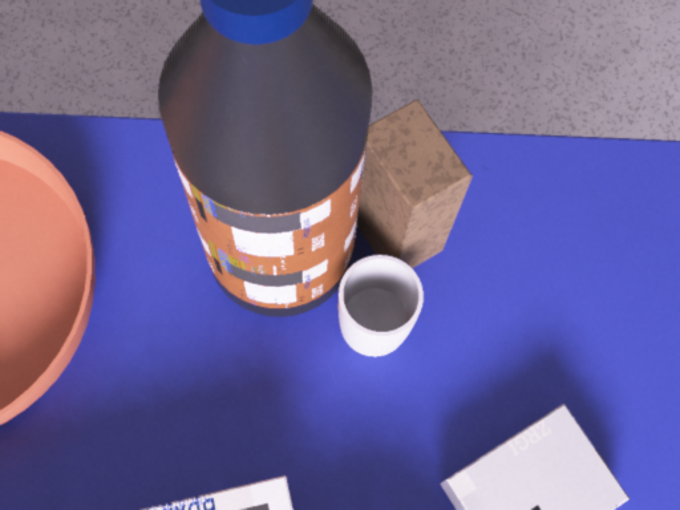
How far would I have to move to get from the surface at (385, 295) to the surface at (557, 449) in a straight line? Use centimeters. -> 9.9
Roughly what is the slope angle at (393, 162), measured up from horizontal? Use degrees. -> 0
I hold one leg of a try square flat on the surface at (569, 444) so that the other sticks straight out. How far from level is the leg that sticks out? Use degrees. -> 90
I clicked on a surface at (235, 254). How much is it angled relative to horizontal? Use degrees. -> 90
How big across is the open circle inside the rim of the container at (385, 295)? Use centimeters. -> 3.1
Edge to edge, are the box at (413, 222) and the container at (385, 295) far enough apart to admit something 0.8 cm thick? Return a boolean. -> False
